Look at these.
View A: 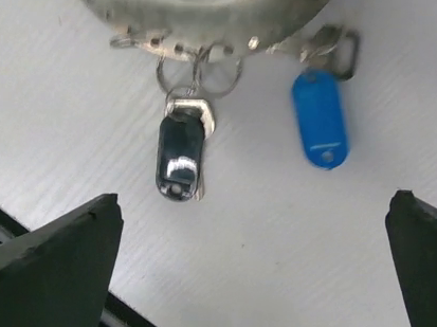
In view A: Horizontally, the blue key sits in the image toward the right.
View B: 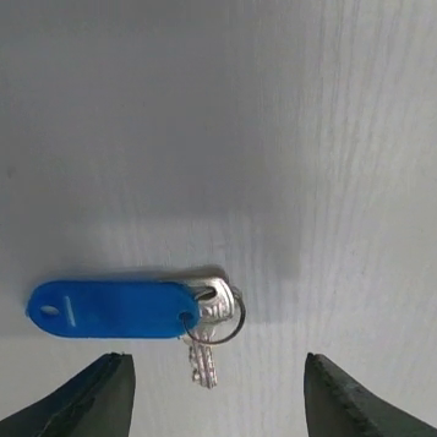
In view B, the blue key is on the left.
